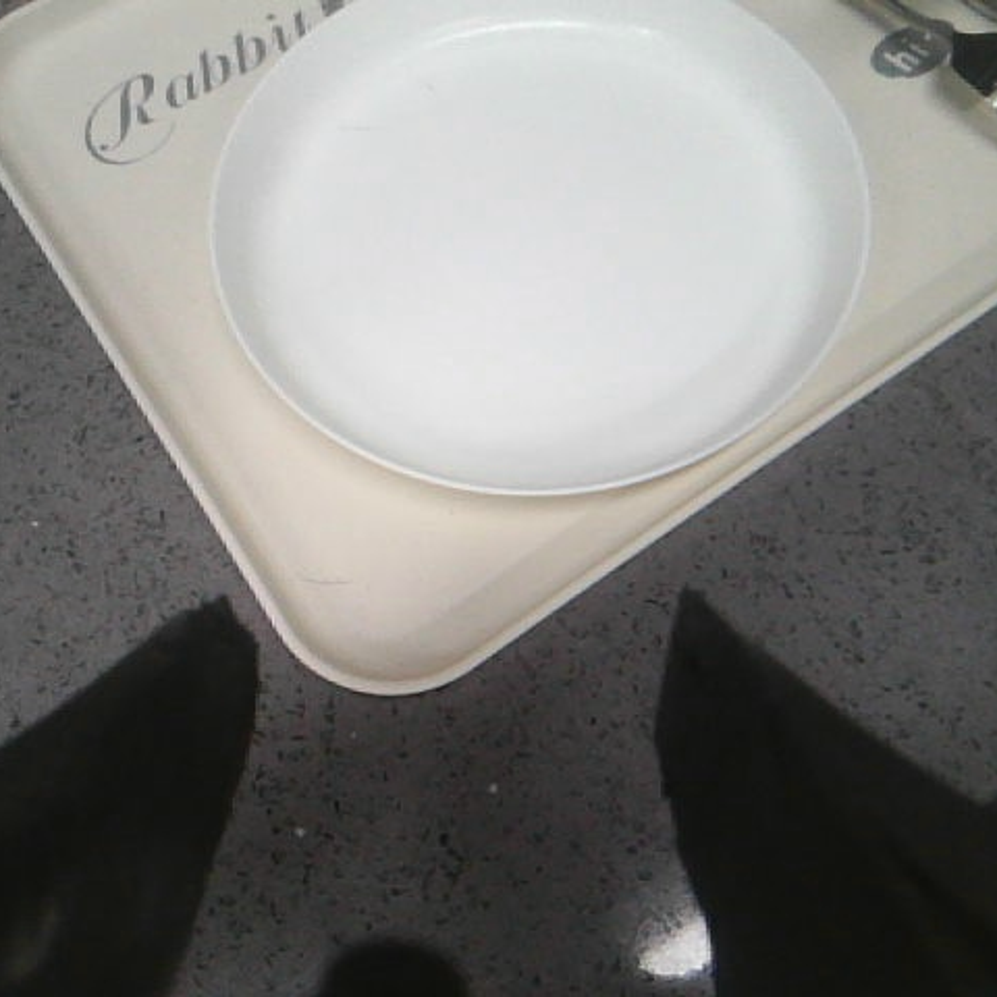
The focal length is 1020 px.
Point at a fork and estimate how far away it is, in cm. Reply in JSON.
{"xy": [989, 61], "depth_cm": 31.0}
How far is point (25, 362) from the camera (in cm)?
29.9
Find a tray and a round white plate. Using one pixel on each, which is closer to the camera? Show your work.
Tray: at (395, 580), depth ~ 26.4 cm
Round white plate: at (539, 244), depth ~ 30.2 cm
Comparison: 26.4 < 30.2
Closer: tray
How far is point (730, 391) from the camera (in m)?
0.28
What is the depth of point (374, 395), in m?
0.28
